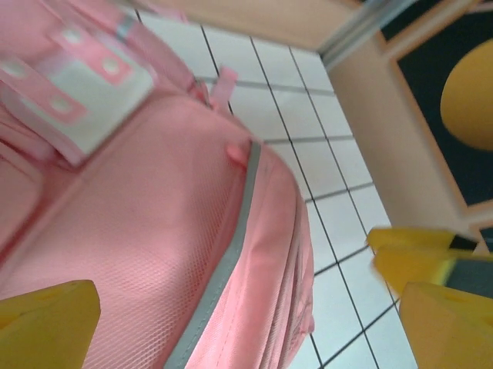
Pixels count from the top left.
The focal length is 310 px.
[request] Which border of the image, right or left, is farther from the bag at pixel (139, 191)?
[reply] right
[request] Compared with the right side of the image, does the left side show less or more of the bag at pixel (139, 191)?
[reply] more
